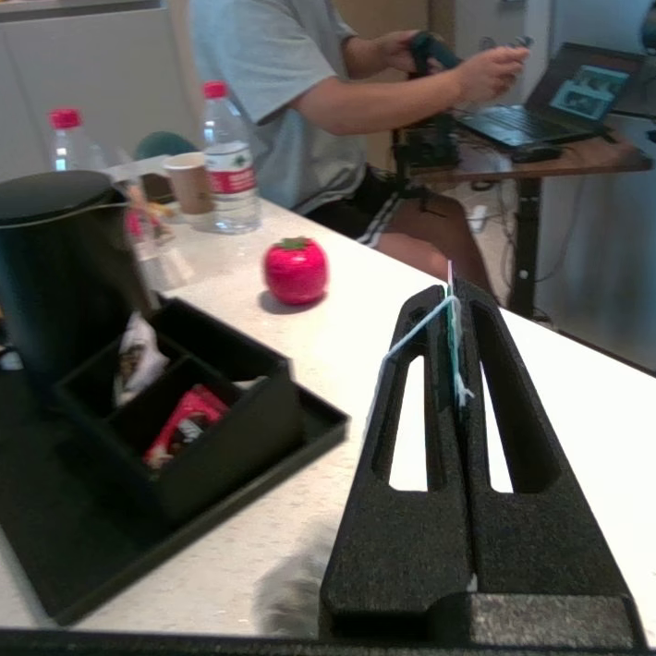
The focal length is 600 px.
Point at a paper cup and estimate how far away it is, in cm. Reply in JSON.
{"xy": [185, 164], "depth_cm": 92.1}
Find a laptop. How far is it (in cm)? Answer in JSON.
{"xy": [591, 72], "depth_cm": 146.7}
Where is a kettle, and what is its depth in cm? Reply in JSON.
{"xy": [45, 220], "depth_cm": 46.8}
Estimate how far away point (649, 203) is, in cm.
161.5
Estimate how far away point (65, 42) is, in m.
1.903
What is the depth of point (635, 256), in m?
1.716
